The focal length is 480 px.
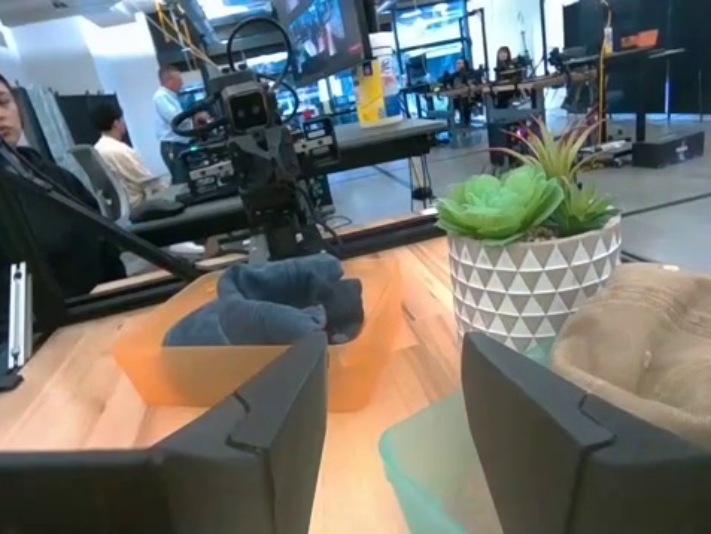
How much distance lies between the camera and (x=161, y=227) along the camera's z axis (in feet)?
3.395

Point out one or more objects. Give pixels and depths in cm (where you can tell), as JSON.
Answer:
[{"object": "blue hat", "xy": [276, 302]}, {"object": "tan hat", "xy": [693, 349], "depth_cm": 24.6}]

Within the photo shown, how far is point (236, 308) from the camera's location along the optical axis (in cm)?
43.5

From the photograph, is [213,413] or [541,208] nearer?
[213,413]

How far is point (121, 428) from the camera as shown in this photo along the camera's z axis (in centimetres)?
44.1

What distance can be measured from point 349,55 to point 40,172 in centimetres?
62.6

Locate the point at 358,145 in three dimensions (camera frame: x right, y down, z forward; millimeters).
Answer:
(7, -265, 1055)

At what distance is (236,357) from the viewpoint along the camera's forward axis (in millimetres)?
411

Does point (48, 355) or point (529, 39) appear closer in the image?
point (48, 355)

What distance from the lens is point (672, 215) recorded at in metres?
2.934

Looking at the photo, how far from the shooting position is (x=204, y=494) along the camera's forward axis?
38 mm

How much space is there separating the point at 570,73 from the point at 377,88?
3.204 metres

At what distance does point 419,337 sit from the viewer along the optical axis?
49.6 cm

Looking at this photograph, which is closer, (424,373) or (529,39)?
(424,373)

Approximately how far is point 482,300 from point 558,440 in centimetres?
31.2

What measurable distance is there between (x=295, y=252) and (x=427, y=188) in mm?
807

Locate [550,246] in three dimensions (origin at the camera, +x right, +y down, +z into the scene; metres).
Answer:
(0.134, -0.014, 0.331)

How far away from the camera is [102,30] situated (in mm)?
3982
